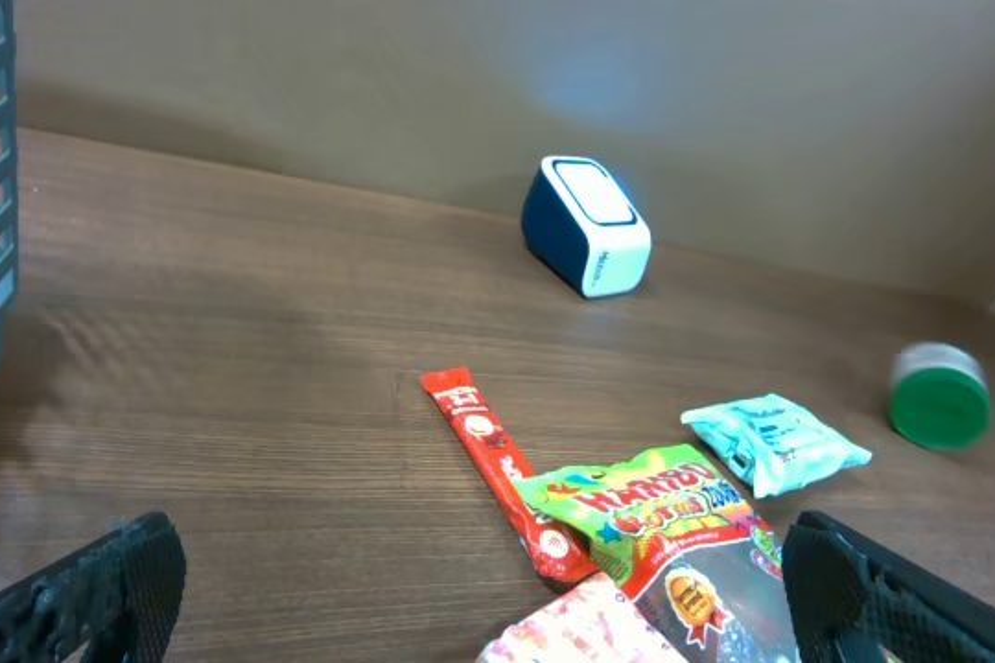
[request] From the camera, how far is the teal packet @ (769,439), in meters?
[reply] 0.393 meters.
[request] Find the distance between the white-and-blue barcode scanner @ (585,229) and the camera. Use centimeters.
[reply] 51.9 centimeters.
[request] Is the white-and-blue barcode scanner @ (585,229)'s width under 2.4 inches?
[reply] No.
